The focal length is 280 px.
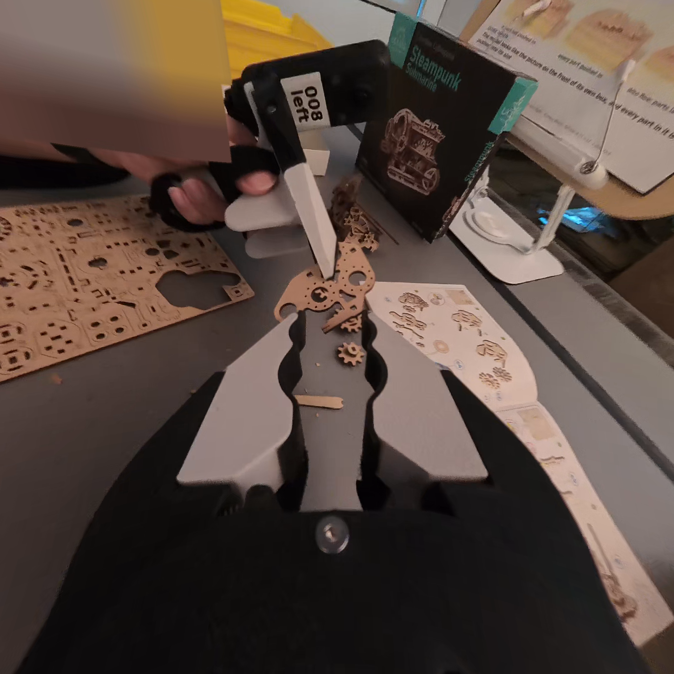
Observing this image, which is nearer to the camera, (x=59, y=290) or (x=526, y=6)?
(x=59, y=290)

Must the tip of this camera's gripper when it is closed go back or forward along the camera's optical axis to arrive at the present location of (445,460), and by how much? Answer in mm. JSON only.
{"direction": "back", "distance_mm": 87}

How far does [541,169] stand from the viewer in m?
3.199

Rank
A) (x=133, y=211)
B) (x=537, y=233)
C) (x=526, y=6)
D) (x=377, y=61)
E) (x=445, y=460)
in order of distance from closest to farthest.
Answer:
(x=445, y=460) < (x=377, y=61) < (x=133, y=211) < (x=526, y=6) < (x=537, y=233)

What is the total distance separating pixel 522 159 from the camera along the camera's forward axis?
3.239 m

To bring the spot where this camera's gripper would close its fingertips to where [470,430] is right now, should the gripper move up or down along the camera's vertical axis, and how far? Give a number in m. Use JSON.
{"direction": "down", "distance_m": 0.038}

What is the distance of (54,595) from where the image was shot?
0.410 feet

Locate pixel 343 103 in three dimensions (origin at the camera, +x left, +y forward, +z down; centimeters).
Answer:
(-0.5, 21.8, -18.0)

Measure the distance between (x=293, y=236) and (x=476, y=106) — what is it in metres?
0.247

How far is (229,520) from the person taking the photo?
52mm

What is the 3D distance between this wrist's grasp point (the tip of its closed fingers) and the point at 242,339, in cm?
10.3

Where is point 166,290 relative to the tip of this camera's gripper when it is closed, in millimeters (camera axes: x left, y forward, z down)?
(138, 78, -25)

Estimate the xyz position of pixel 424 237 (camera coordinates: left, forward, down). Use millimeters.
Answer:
(-118, 381, -134)

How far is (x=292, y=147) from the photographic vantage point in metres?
0.158

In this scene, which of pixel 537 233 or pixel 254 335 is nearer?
pixel 254 335

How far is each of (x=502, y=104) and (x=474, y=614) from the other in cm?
36.3

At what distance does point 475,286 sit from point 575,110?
18.6 centimetres

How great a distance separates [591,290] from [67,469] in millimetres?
2737

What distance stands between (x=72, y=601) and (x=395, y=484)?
6.3cm

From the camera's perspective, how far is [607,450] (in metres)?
0.257

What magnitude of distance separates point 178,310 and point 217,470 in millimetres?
190

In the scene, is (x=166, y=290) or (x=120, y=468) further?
(x=166, y=290)

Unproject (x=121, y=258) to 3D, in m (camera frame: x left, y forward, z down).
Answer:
(0.178, 0.234, -0.065)

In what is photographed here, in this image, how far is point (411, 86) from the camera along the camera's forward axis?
33.3cm

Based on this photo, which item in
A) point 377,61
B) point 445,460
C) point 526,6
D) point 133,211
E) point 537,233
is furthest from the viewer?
point 537,233

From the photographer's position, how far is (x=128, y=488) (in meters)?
0.061

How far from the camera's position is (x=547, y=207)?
2687 millimetres
